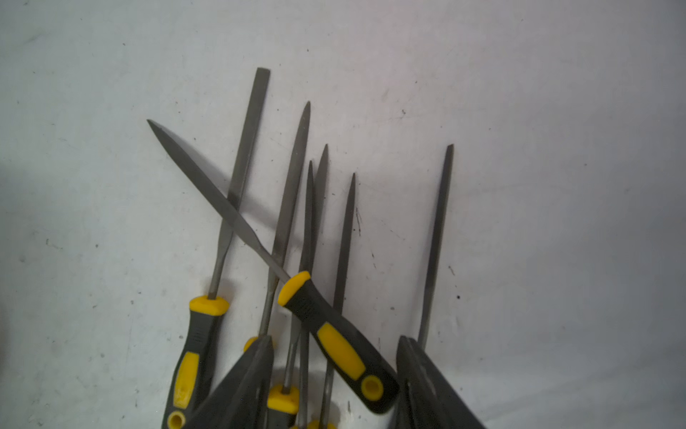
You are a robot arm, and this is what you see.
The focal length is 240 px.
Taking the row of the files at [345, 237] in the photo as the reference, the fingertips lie below it.
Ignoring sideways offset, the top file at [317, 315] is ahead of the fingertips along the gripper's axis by 0.3 inches.
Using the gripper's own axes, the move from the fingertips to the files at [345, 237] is 0.2 inches to the right, 0.8 inches up and 1.8 inches forward.
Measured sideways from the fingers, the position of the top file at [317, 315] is 0.3 inches to the left.
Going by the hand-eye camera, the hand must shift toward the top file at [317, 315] up.
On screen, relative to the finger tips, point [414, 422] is lower.
